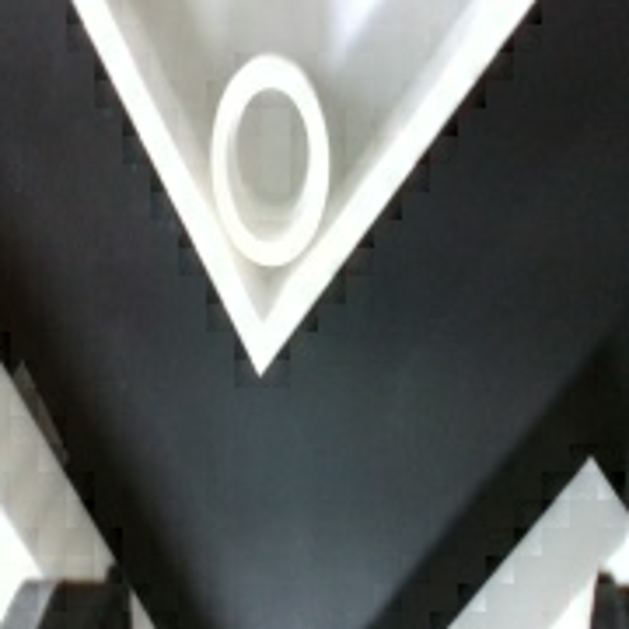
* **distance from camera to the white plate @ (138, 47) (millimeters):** 158
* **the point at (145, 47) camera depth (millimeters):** 166
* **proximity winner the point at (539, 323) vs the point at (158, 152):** point at (158, 152)
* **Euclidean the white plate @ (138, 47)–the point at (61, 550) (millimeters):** 90
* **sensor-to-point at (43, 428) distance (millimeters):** 188
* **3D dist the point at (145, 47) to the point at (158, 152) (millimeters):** 28
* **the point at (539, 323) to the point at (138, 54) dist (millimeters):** 138
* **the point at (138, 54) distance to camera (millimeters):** 156
